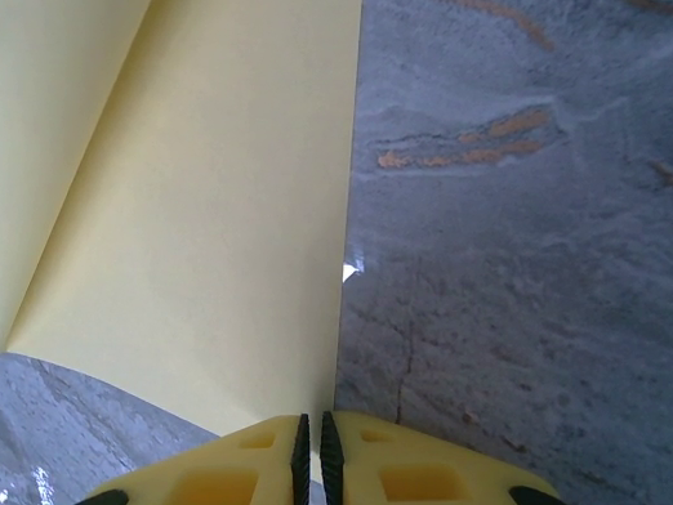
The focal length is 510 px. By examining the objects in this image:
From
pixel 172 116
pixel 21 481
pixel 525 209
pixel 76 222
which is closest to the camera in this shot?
pixel 525 209

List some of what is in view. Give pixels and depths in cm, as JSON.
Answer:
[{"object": "paper", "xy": [156, 192], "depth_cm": 9.5}]

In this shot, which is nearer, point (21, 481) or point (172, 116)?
point (172, 116)

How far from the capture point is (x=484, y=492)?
0.209 feet

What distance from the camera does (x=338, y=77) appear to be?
0.235 ft

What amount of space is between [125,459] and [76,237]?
6.2 centimetres

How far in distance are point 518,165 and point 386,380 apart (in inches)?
1.61

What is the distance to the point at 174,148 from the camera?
89 millimetres

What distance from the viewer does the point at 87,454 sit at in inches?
5.53

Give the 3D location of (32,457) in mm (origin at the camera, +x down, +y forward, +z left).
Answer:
(67, 158, 98)

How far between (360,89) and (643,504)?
2.76 inches

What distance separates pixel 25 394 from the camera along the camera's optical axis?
0.482 feet

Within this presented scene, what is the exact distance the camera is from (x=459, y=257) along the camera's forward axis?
72 mm

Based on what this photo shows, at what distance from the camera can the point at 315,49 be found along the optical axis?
72mm

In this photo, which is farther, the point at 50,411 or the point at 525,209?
the point at 50,411

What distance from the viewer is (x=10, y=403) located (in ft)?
0.501

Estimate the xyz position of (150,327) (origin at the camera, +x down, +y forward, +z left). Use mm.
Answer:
(17, 109, 41)

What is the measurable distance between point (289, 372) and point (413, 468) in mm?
32
